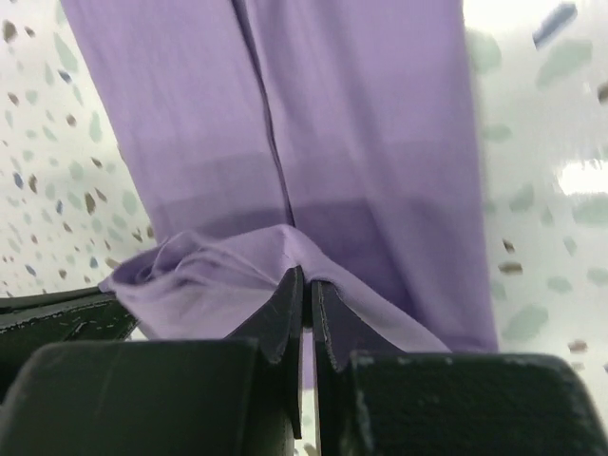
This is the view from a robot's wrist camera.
the point at <128, 198> camera distance: 28.8 centimeters
the point at <248, 140> depth from viewpoint: 21.6 centimeters
depth reading for the point at <483, 117>: 16.6 centimeters
distance camera to the point at <105, 225>: 31.5 centimeters
farthest of the point at <109, 60> and the point at <287, 280>: The point at <109, 60>
the point at <428, 37> distance from viewpoint: 15.9 centimeters
the point at <287, 280> to the point at <428, 37> dist: 12.0 centimeters
